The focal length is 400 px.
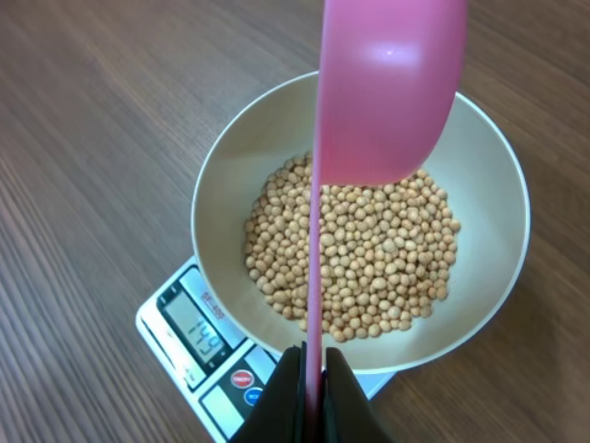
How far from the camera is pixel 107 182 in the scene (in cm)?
35.5

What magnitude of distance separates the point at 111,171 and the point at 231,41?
0.172 meters

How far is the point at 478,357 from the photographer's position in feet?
0.831

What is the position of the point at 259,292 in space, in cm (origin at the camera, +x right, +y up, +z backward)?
(-2.0, -4.2, -23.9)

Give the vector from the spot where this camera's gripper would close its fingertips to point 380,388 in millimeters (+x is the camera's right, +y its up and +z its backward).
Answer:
(48, -66, -144)

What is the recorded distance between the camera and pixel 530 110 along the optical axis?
315mm

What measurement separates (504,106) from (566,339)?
186 mm

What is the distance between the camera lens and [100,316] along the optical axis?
30.9 cm

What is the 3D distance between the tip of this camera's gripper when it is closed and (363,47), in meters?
0.080

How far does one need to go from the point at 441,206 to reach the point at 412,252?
3.8 cm

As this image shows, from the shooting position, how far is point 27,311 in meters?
0.320

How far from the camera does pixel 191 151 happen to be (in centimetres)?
35.3

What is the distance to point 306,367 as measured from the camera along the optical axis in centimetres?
8.0

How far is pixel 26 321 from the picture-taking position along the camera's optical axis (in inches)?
12.49

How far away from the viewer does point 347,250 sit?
0.765 ft

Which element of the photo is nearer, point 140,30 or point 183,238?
point 183,238

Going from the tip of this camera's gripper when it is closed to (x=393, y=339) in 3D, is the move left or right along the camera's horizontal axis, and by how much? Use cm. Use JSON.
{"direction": "right", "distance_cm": 5.1}

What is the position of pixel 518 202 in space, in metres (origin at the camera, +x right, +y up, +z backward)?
(0.107, 0.009, -0.186)

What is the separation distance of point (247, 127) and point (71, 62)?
11.68 inches

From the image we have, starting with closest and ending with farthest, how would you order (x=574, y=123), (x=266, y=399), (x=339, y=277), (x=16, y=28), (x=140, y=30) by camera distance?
(x=266, y=399) < (x=339, y=277) < (x=574, y=123) < (x=140, y=30) < (x=16, y=28)

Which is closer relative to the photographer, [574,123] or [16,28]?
[574,123]

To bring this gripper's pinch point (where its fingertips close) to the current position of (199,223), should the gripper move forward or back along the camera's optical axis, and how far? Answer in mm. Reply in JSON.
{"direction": "forward", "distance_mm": 116}

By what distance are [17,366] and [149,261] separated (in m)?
0.120

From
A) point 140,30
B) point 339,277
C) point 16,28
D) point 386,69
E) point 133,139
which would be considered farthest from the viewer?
point 16,28

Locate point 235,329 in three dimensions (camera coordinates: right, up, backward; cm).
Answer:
(-3.9, -7.1, -26.5)

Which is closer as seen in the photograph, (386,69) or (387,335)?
(386,69)

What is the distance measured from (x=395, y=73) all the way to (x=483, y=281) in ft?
0.452
